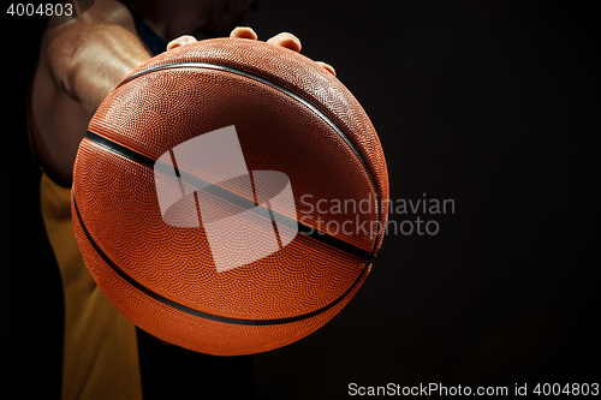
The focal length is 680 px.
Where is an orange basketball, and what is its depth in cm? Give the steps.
Position in the image: (228, 197)
Edges: (118, 308), (341, 84)
Size in the image = √((341 - 118)² + (308 - 84)²) = 316 px
Real size ≈ 24.0 cm
Depth = focal length × real size / size in the image = 680 × 24.0 / 316 = 51.6 cm
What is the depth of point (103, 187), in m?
0.52
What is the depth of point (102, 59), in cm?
67.1
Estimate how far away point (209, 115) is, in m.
0.51
